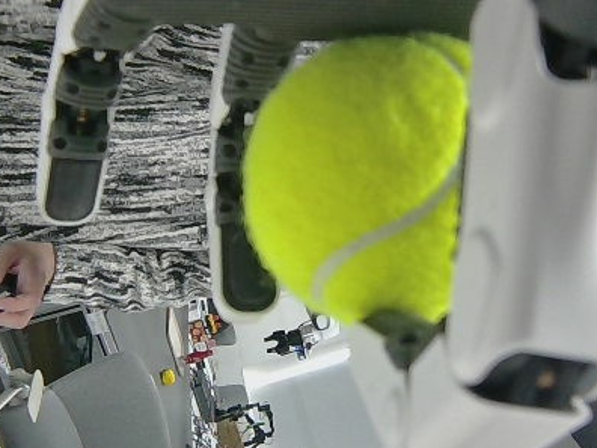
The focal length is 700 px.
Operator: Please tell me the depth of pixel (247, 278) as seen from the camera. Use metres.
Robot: 0.200 metres
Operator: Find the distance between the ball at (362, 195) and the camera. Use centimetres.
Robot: 10.3 centimetres
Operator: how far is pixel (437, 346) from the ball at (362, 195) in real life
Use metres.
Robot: 0.027 metres
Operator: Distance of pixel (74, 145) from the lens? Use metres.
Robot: 0.196 metres
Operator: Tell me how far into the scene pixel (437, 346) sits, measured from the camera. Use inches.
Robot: 3.3 inches
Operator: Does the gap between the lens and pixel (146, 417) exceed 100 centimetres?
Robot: Yes
